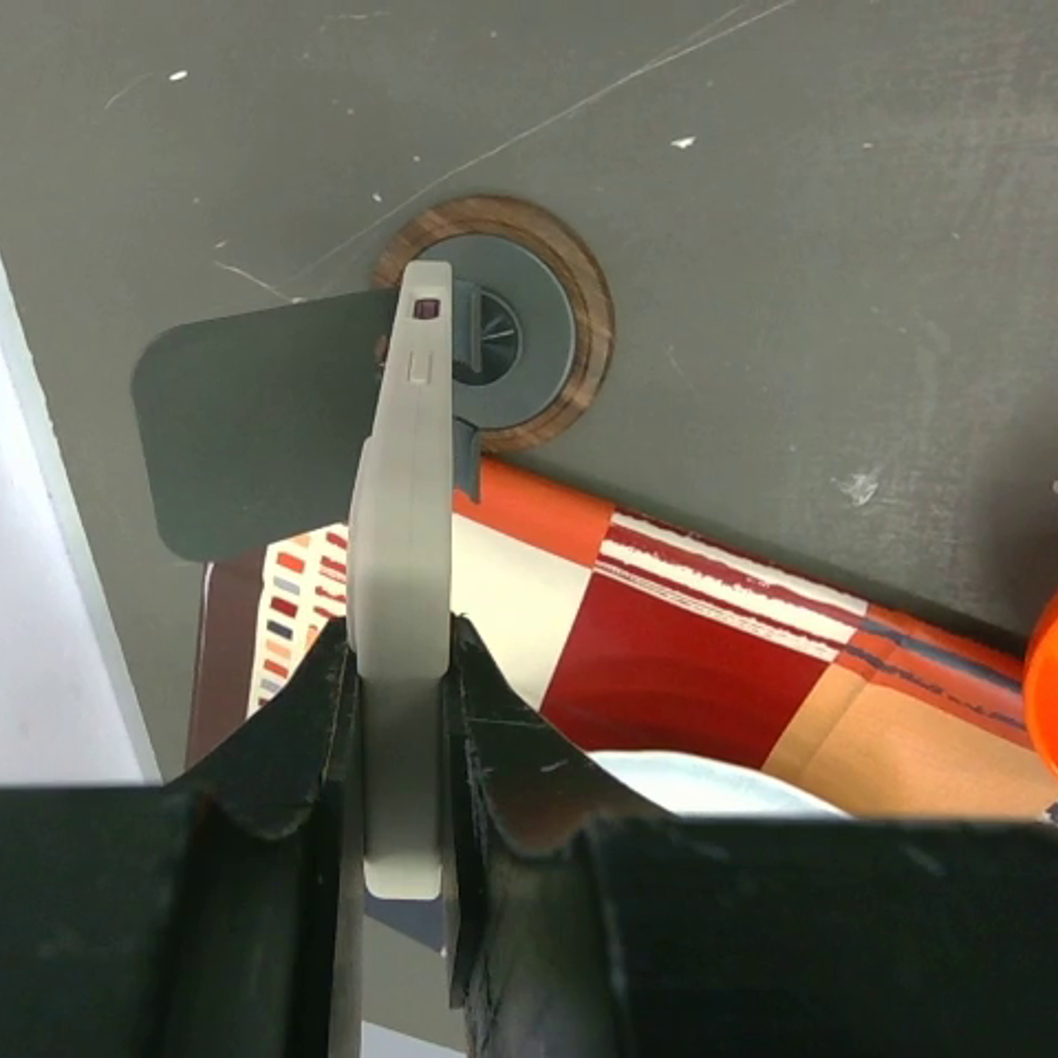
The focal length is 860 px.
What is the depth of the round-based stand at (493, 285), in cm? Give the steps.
True size ≈ 8.9 cm
Endpoints: (443, 202), (574, 417)
Size in pixels = √((574 - 443)² + (417 - 202)²) = 252 px
Depth = focal length × true size / size in pixels = 860 × 8.9 / 252 = 30.4 cm
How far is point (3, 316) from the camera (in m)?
0.416
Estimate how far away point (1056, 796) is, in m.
0.307
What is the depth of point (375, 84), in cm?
29.4
